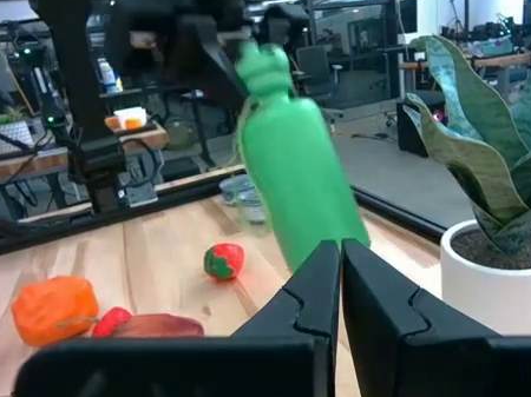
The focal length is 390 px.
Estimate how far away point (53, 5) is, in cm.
52.4
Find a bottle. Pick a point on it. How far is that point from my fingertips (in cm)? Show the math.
Where the fingertips would meet: pixel (347, 261), depth ≈ 10.9 cm
Bottle: pixel (293, 179), depth ≈ 29.3 cm
Forward = object depth - fingertip depth = 29.3 - 10.9 = 18.4 cm
Right of the fingertips ≈ -2.3 cm
Down from the fingertips ≈ -3.1 cm
Straight-line distance = √(forward² + right² + down²) = √(18.4² + (-2.3)² + (-3.1)²) = 18.8 cm
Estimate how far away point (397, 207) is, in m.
0.556
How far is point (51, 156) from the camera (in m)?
1.491
